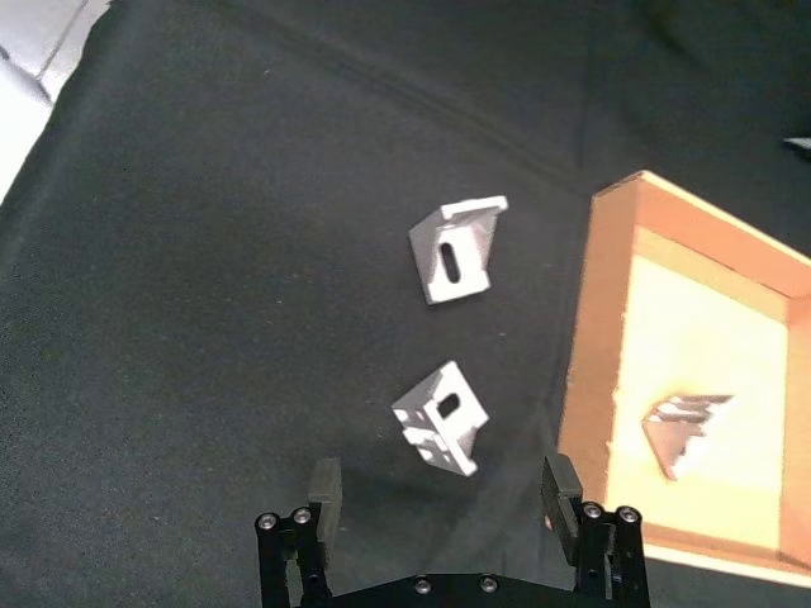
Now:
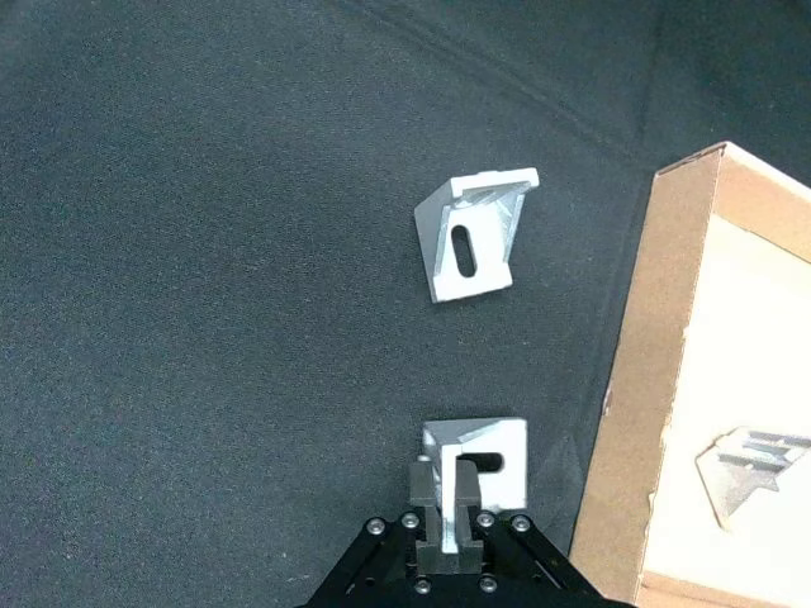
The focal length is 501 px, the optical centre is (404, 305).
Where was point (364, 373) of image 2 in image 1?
[379, 362]
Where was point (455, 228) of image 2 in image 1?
[443, 245]
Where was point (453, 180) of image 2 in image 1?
[443, 207]
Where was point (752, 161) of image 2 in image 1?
[664, 184]
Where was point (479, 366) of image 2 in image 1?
[468, 354]
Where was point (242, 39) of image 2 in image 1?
[269, 104]
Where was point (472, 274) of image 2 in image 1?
[457, 280]
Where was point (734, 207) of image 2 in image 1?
[656, 220]
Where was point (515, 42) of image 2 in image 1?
[478, 97]
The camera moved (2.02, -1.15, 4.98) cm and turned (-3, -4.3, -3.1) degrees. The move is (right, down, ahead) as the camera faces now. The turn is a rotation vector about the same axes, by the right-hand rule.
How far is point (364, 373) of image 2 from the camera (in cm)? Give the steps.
In image 1: (379, 362)
Lens distortion: small
Corrected for the turn = (379, 362) rotated by (3, 4.3, 3.1) degrees = (414, 335)
Parallax in x = 414 - 364 = 50 px
Pixels from centre = 414 - 404 = 10 px
Depth = (focal length × move right - pixels from centre × move ahead) / parallax = (501 × 2.02 - 10 × 4.98) / 50 = (1012.02 - 49.8) / 50 = 962.22 / 50 = 19.2 cm
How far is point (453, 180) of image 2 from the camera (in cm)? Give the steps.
In image 1: (443, 207)
Lens distortion: small
Corrected for the turn = (443, 207) rotated by (3, 4.3, 3.1) degrees = (488, 182)
Parallax in x = 488 - 453 = 35 px
Pixels from centre = 488 - 404 = 84 px
Depth = (focal length × move right - pixels from centre × move ahead) / parallax = (501 × 2.02 - 84 × 4.98) / 35 = (1012.02 - 418.32) / 35 = 593.7 / 35 = 17.0 cm
